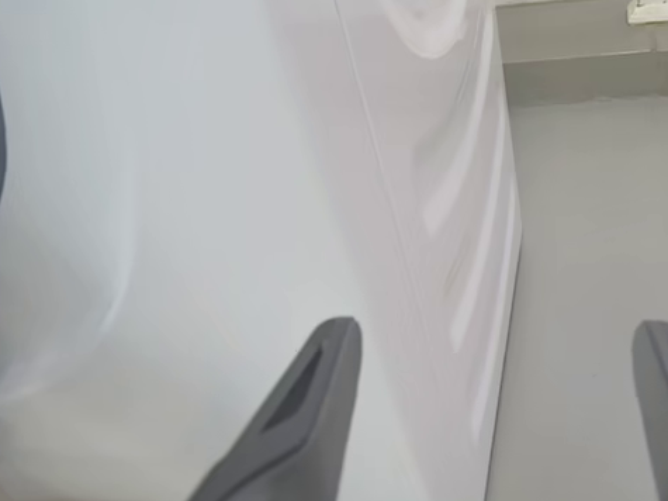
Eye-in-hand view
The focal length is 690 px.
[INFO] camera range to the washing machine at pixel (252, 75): 25.6 cm
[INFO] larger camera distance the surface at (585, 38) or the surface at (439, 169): The surface at (585, 38)
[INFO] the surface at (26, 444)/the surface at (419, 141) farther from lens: The surface at (26, 444)
